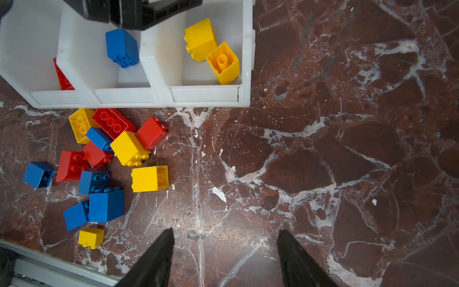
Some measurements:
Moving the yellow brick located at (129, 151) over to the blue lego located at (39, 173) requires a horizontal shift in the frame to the left.
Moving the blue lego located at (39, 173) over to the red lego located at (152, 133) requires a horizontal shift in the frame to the right.
